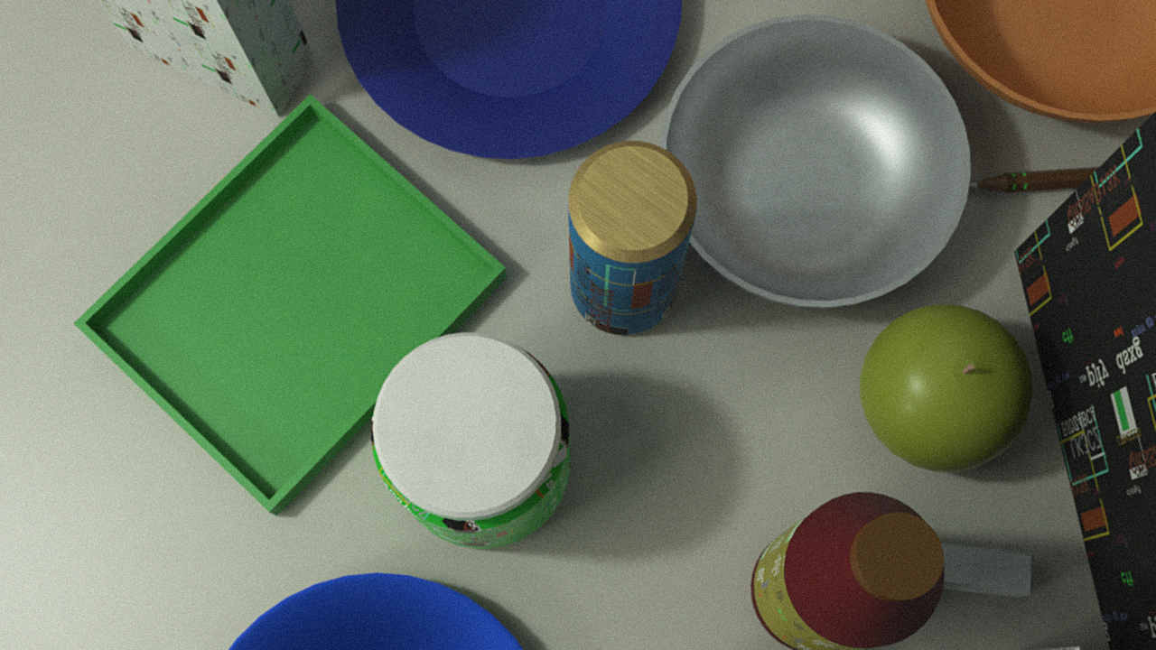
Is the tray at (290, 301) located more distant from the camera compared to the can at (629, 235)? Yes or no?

yes

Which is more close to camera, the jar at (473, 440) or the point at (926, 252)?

jar at (473, 440)

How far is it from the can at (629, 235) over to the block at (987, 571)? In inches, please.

9.3

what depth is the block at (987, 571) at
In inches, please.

25.7

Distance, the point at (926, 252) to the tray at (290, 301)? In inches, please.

12.3

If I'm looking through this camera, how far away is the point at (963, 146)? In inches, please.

26.9

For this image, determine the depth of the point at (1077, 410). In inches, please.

26.1

